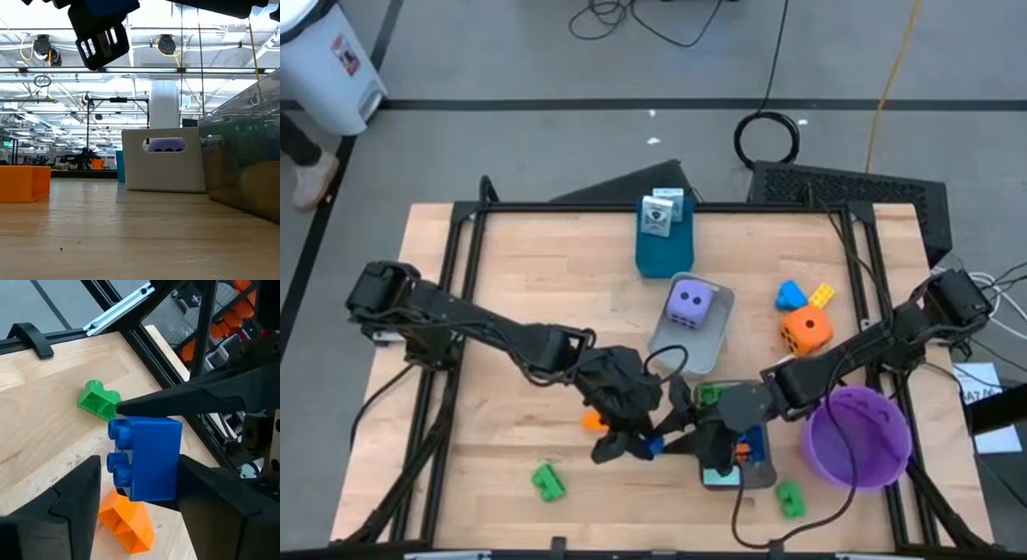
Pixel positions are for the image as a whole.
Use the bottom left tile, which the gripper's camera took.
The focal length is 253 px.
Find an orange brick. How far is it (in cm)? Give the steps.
Position in the image: (126, 521)
Endpoints: (113, 535), (145, 507)
Size in the image = √((145 − 113)² + (535 − 507)²) = 43 px
Physical size ≈ 4.7 cm
Distance = focal length × physical size ÷ size in the image = 253 × 4.7 ÷ 43 = 27.7 cm
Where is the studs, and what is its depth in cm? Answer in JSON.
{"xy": [118, 463], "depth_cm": 10.6}
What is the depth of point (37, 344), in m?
0.340
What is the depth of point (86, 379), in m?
0.386
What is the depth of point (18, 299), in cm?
165.0
